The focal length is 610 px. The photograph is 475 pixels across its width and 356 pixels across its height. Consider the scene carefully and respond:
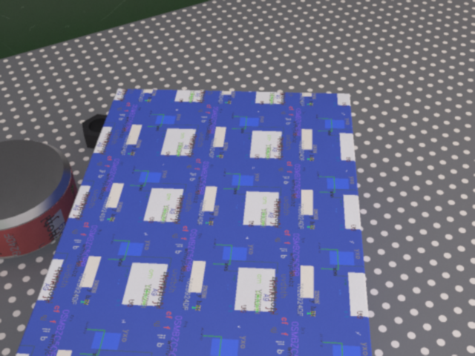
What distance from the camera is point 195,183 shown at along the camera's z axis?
1.138ft

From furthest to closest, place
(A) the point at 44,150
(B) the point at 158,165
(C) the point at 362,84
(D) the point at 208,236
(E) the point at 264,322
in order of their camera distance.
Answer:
(C) the point at 362,84 > (A) the point at 44,150 > (B) the point at 158,165 > (D) the point at 208,236 > (E) the point at 264,322

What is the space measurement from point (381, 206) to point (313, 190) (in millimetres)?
95

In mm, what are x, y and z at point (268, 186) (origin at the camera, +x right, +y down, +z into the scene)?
(17, 5, 343)

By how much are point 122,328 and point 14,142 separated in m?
0.199

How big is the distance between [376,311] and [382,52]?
0.281m

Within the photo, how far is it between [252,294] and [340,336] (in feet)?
0.148

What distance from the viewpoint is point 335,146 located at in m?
0.366

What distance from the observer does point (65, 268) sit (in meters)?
0.305

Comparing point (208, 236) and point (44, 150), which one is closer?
point (208, 236)

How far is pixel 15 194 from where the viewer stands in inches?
15.17

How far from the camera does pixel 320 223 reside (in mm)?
322

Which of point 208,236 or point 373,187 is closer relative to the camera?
point 208,236

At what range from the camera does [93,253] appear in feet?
1.024

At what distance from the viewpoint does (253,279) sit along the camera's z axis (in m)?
0.297

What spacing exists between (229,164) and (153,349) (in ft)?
0.410

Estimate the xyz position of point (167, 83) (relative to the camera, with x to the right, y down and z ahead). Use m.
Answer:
(-0.061, -0.082, 0.530)

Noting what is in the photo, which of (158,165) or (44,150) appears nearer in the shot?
(158,165)

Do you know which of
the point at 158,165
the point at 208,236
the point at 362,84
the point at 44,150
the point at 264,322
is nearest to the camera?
the point at 264,322

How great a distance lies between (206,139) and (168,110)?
1.58 inches

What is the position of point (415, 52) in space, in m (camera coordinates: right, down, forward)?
(0.161, -0.113, 0.553)

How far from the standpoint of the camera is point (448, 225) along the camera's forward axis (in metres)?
0.402

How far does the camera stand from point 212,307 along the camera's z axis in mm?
286
